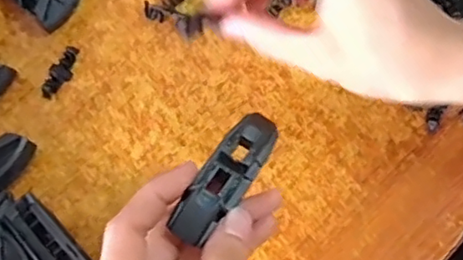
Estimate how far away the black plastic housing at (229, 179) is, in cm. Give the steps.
Opposite edges: (268, 119), (180, 241)
Physical size ≈ 6.9 cm
Apparent size = √((268 − 180)² + (241 − 119)²) = 150 px
Focal length ≈ 590 px
Depth = focal length × physical size / apparent size = 590 × 6.9 / 150 = 27.1 cm
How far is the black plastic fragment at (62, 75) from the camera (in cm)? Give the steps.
Opposite edges: (79, 50), (41, 94)
Physical size ≈ 3.7 cm
Apparent size = √((79 − 41)² + (94 − 50)²) = 58 px
Depth = focal length × physical size / apparent size = 590 × 3.7 / 58 = 37.6 cm
